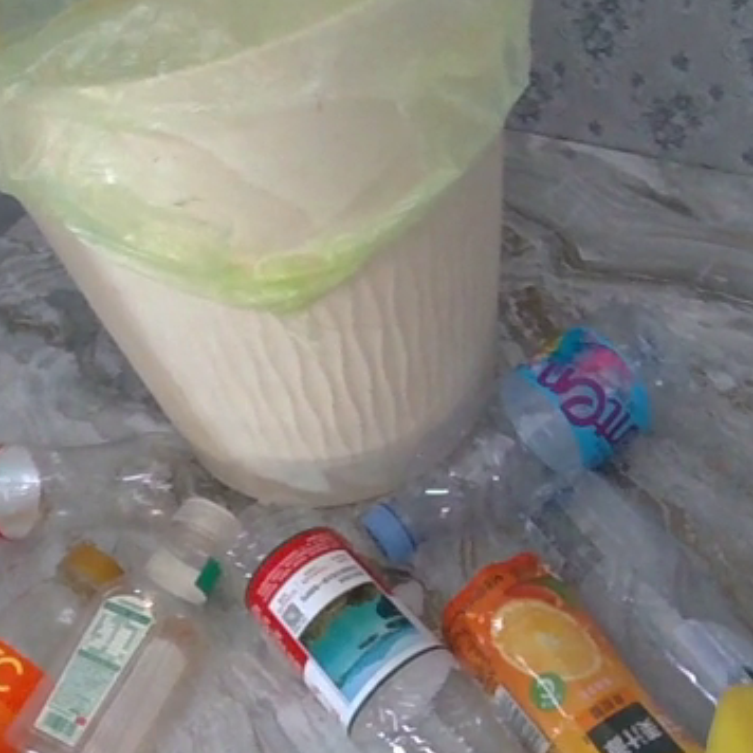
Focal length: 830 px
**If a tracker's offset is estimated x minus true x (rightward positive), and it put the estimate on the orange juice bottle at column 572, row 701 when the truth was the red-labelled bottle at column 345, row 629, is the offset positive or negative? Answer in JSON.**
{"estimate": "positive"}

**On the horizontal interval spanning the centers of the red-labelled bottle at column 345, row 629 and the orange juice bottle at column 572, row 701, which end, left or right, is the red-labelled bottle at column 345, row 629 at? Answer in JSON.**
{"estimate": "left"}

